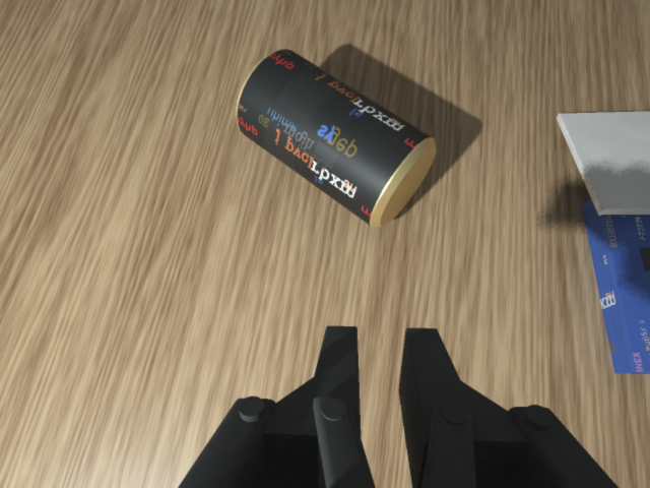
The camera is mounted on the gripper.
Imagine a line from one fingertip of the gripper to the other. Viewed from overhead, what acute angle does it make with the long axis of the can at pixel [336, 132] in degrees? About 38°.
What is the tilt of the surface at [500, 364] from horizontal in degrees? About 0°.
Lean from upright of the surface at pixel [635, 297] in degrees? About 90°.
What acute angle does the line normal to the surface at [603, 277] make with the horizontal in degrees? About 0°.
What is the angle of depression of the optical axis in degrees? About 70°.
